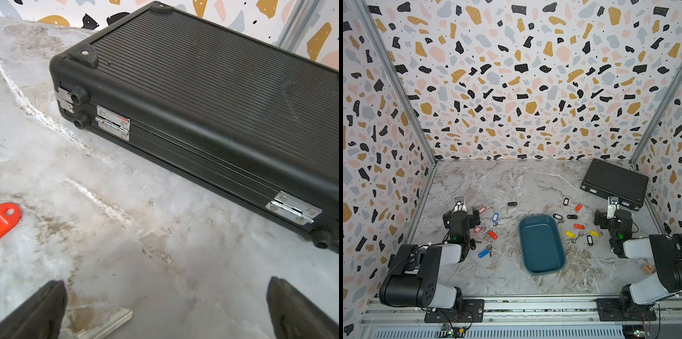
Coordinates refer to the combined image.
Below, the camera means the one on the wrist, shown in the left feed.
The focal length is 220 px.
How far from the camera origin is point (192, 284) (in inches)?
6.06

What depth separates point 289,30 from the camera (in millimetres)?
402

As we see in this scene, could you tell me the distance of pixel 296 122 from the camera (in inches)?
7.25

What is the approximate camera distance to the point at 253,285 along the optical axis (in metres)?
0.161

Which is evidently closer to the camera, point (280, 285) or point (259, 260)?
point (280, 285)

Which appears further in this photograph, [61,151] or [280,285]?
[61,151]

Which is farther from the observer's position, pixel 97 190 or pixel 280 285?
pixel 97 190

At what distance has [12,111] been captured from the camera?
0.217 meters

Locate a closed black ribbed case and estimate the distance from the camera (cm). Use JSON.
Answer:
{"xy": [231, 109], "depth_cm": 17.8}

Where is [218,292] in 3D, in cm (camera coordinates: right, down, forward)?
(3.4, 8.1, 15.4)

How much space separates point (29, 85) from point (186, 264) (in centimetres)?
24.7

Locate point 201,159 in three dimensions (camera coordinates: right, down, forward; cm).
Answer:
(2.6, -0.7, 17.7)

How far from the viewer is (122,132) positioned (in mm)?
190

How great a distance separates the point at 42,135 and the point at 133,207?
0.371 ft

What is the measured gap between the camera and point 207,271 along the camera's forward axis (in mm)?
161

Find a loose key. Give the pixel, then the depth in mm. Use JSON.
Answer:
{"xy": [95, 332], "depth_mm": 128}

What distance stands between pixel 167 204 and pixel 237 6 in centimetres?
37.7

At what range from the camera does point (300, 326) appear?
76mm

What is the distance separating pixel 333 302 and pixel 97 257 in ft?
0.586
